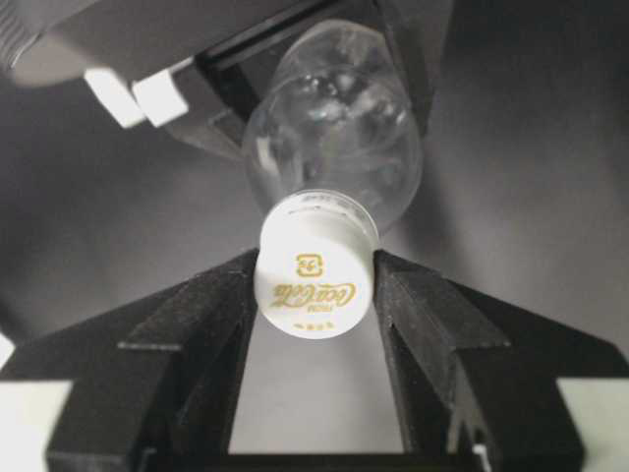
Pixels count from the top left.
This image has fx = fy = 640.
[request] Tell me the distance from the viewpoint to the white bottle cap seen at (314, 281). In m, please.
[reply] About 0.15 m
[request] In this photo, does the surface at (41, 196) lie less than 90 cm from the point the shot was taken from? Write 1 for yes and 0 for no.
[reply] 1
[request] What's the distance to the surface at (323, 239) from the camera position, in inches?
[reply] About 6 in
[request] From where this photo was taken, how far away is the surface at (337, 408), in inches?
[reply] About 16 in
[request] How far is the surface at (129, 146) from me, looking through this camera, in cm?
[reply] About 34 cm
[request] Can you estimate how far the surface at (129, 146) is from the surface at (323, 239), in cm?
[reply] About 22 cm
